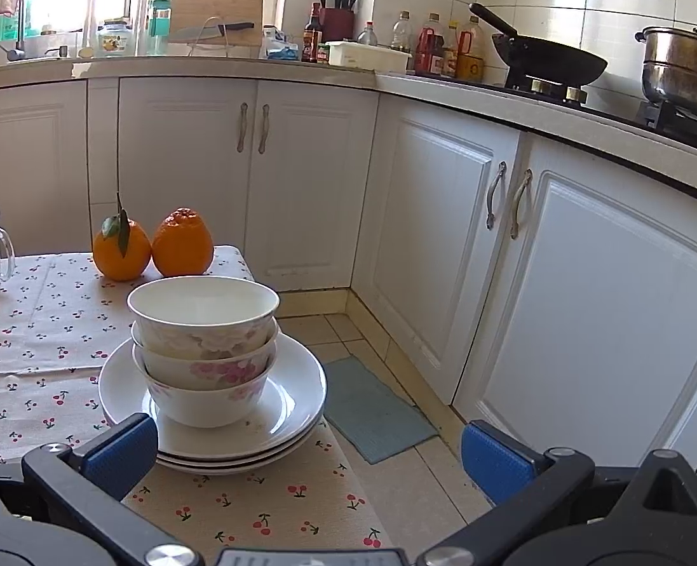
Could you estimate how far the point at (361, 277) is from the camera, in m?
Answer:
1.567 m.
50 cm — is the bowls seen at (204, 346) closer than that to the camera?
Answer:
Yep.
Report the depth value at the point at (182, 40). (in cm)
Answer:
138.0 cm.
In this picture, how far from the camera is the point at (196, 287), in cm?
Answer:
35.5 cm.
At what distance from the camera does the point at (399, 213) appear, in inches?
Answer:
51.9 in.
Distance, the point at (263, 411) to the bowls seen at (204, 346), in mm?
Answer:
98 mm.
